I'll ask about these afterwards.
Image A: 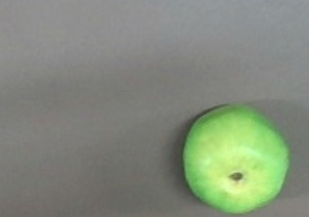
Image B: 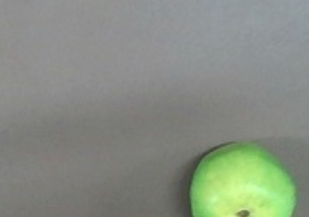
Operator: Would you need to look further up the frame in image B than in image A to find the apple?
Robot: no
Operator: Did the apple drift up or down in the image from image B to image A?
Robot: up
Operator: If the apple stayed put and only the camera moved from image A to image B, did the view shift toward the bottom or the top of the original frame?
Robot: the top
